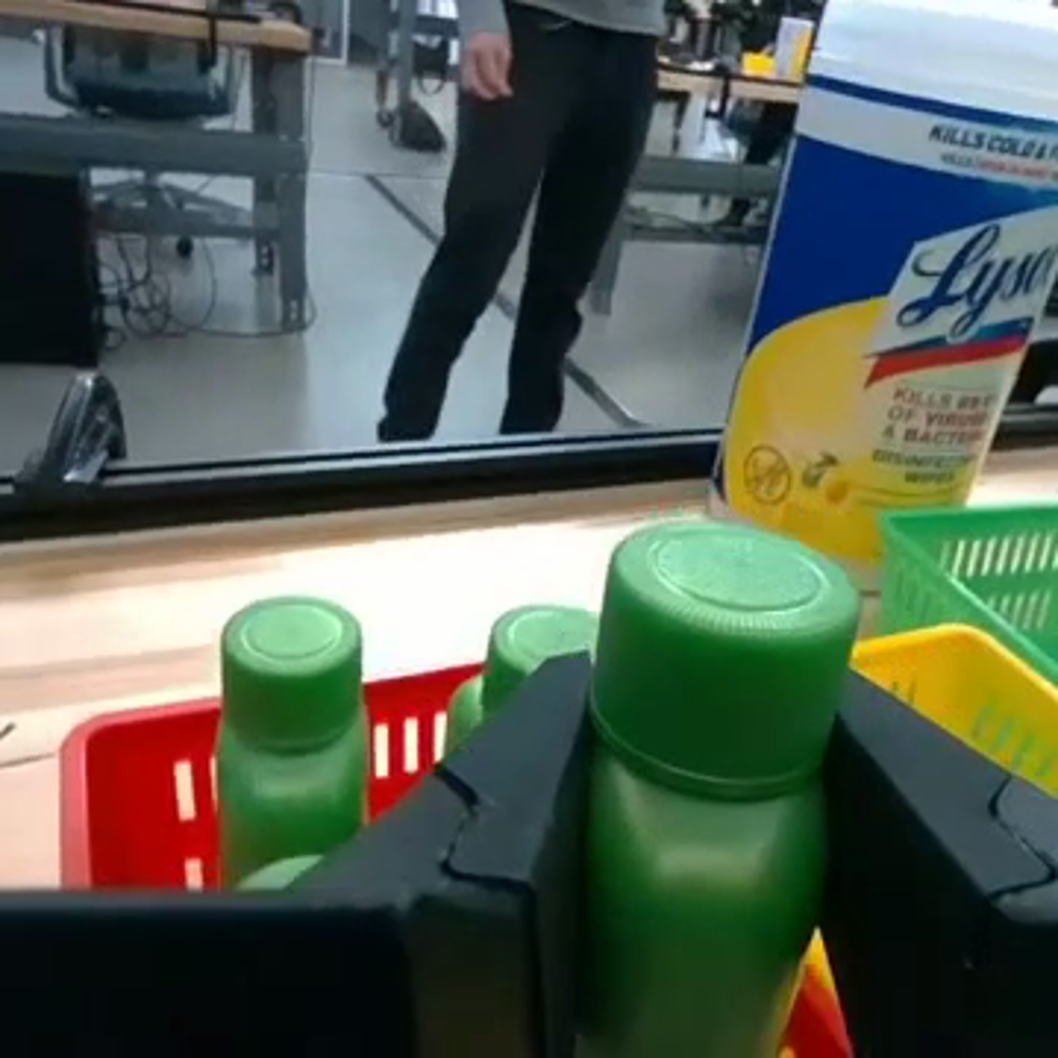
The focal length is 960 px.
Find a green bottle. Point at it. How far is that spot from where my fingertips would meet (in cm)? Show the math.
Where the fingertips would meet: at (683, 704), depth ≈ 11.0 cm
Green bottle: at (289, 733), depth ≈ 14.9 cm
Forward = object depth − fingertip depth = 14.9 − 11.0 = 3.9 cm
Right of the fingertips ≈ -5.8 cm
Down from the fingertips ≈ 1.2 cm
Distance = √(forward² + right² + down²) = √(3.9² + (-5.8)² + 1.2²) = 7.1 cm
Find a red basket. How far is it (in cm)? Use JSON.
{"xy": [133, 753], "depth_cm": 19.4}
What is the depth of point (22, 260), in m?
2.67
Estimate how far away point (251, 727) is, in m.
0.15
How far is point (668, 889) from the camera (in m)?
0.08
